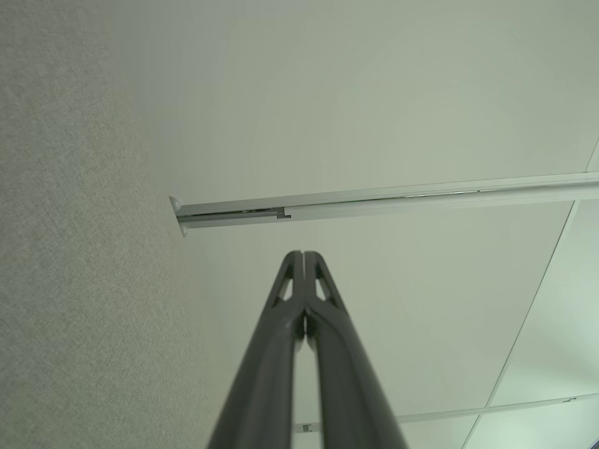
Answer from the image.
the depth at the point at x=510, y=119? Report lengths in millimetres. No need to be exact. Don't use digits.
=> six hundred sixty-one millimetres
Calculate the distance from the point at x=510, y=119 to the point at x=286, y=169. Report lengths in millimetres. No need to be exact. Don't use digits.
=> five hundred fifteen millimetres
Along the viewing direction, how far away is the point at x=213, y=216? Report lengths in millimetres. No need to be exact. Don't use digits.
=> seven hundred sixty millimetres
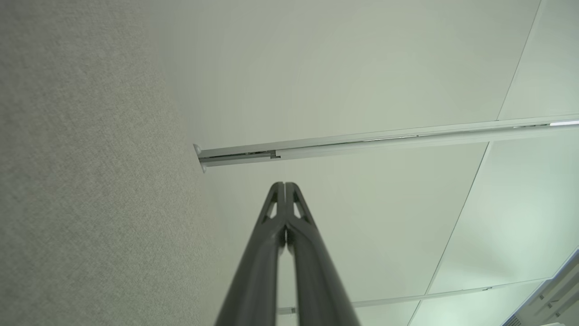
the depth at the point at x=524, y=219? Report lengths in millimetres. No need to be exact. Don't use digits.
=> nine hundred seventy-five millimetres
Calculate the distance from the point at x=452, y=300 to the point at x=524, y=219. Report lengths in millimetres. No need to be exact. Don't use digits.
=> six hundred eighty-seven millimetres
Along the viewing direction, how far away is the point at x=244, y=26? Report lengths in millimetres. No need to be exact. Don't use digits.
=> five hundred fifty millimetres
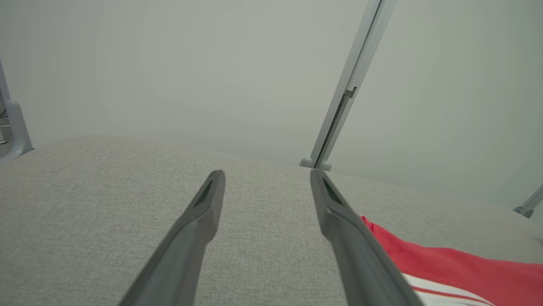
the depth at the point at x=456, y=17? Report lengths in millimetres. No need to be exact. Don't use digits.
=> five hundred sixty-three millimetres
Calculate the distance from the point at x=121, y=196 to the point at x=436, y=158. Report lengths in millimetres. No need to be exact. Don't use digits.
=> nine hundred thirty-eight millimetres
Along the viewing direction, how far away is the point at x=269, y=61? Report lengths in millimetres. No need to be exact. Don't use digits.
=> six hundred three millimetres
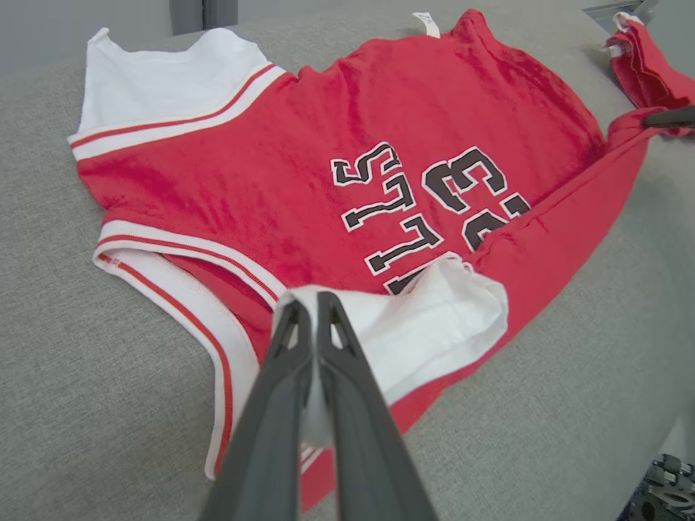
the depth at the point at x=251, y=295? Report lengths in millimetres. No need to be exact. Don't use digits.
=> one hundred eighty-eight millimetres
Calculate the distance from the point at x=389, y=480 to the point at x=444, y=62. Report lengths in millimetres. No need to be exact. Don't use digits.
=> three hundred sixty-six millimetres
Along the viewing direction, how far away is the point at x=445, y=38? Report lengths in millimetres. No need to be exact. Don't use digits.
=> three hundred sixty-four millimetres
